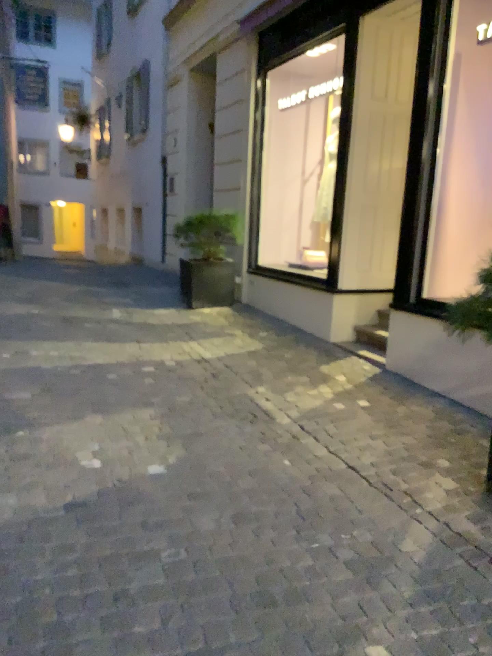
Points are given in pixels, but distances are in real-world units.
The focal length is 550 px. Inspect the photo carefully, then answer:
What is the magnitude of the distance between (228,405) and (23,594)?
2.16m

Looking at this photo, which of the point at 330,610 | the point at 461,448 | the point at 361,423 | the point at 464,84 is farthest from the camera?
the point at 464,84

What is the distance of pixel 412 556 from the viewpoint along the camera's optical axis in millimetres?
2344

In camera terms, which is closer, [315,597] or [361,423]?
[315,597]

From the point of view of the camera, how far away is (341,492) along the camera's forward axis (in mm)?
2805

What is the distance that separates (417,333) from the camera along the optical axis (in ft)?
14.6

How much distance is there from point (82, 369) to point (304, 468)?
2.05m

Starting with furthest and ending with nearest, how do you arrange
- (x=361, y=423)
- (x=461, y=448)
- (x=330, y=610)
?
1. (x=361, y=423)
2. (x=461, y=448)
3. (x=330, y=610)

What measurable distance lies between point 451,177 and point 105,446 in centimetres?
352

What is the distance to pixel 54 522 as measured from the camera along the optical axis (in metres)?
2.22

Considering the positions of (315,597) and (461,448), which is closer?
(315,597)

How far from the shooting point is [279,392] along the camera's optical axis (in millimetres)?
4211

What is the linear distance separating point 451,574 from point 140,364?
2934mm

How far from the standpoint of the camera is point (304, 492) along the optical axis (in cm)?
276

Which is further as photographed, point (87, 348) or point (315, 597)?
point (87, 348)

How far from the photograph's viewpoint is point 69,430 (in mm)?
3094

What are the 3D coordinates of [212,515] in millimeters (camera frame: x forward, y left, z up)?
(2438, 144, -864)

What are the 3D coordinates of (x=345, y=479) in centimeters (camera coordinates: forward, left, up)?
(294, -54, -85)

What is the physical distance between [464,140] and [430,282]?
1178 mm

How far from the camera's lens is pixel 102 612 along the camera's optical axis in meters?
1.78

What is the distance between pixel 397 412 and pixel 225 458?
1.48 meters

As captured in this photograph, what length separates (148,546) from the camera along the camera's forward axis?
215cm

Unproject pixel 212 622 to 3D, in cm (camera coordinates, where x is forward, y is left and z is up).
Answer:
(181, 11, -100)
